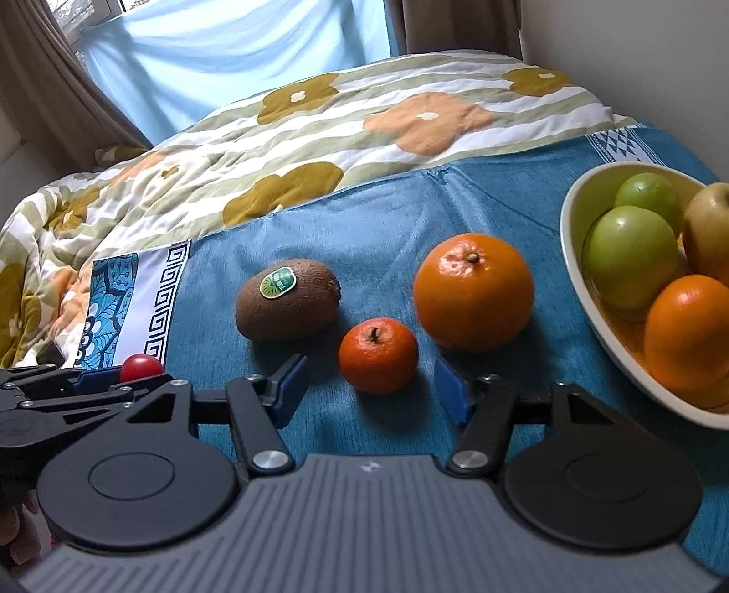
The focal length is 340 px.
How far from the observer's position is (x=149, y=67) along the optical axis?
103.3cm

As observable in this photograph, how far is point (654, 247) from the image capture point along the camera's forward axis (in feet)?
0.418

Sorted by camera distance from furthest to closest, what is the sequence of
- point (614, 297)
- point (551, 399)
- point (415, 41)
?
point (415, 41) → point (614, 297) → point (551, 399)

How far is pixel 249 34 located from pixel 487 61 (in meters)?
0.957

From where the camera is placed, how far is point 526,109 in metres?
0.677

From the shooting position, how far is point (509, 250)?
0.519 ft

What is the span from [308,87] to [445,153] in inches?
23.66

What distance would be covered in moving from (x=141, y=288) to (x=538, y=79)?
1026 millimetres

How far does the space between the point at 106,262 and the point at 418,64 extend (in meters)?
1.030

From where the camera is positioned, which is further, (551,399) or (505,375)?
(505,375)

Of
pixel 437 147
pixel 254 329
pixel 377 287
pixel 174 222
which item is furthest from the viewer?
pixel 174 222

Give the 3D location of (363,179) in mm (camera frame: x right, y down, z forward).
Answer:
(-9, -191, 613)

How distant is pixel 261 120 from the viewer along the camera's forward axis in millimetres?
924

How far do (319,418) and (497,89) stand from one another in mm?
918

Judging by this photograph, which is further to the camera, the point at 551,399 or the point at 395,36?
the point at 395,36

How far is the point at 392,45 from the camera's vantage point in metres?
1.204

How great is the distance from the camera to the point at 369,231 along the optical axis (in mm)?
246

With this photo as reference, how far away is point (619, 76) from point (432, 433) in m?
1.113

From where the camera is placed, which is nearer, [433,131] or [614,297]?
[614,297]

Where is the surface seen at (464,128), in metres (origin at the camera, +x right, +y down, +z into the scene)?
(0.208, -0.334, 0.669)

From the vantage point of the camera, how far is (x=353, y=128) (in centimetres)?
74.1

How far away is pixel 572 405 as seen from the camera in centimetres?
7.8

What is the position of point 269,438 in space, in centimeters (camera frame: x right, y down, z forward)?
(-2.2, 3.4, 6.6)
